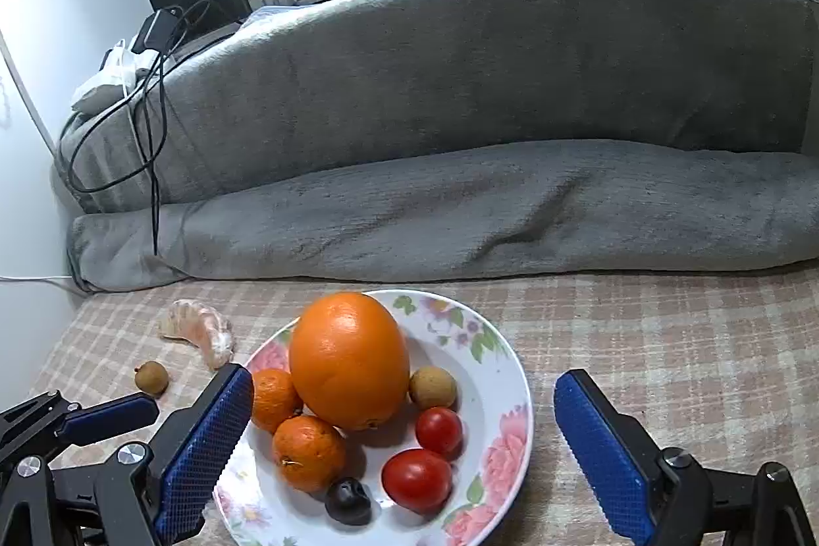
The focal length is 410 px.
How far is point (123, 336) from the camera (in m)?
0.363
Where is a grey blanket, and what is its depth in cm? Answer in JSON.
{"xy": [528, 207], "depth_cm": 25.8}
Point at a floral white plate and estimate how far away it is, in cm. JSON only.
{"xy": [283, 529], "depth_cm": 16.7}
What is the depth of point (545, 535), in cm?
15.1
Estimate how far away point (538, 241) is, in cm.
26.5
